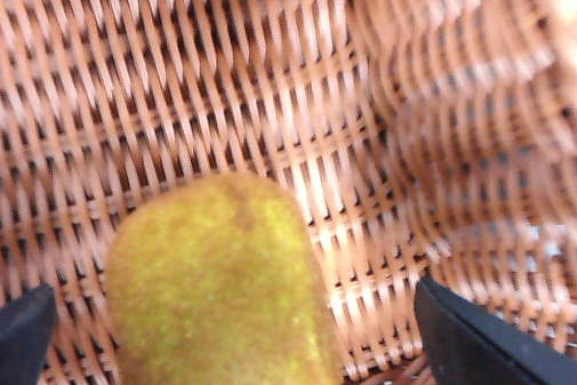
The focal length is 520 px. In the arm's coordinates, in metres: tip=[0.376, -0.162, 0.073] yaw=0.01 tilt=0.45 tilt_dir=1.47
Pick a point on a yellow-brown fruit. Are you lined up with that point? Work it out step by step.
Yellow-brown fruit: at (223, 313)
Where the gripper would land: (241, 295)
Error right in the picture ≈ -0.004 m
Error up in the picture ≈ -0.002 m
Picture right, in the arm's axes = (cos(yaw), sin(yaw)) = (cos(0.01), sin(0.01)) = (1.000, 0.010)
Picture up, in the arm's axes = (-sin(yaw), cos(yaw)) = (-0.010, 1.000)
Move = error right × picture right + error up × picture up = -0.004 × (1.000, 0.010) + (-0.002) × (-0.010, 1.000) = (-0.004, -0.002) m
New position = tip + move = (0.376, -0.162) + (-0.004, -0.002) = (0.372, -0.164) m
Length of the move = √((-0.004)² + (-0.002)²) = 0.004 m
Lined up (within 0.02 m)? 0.004 < 0.02, so yes
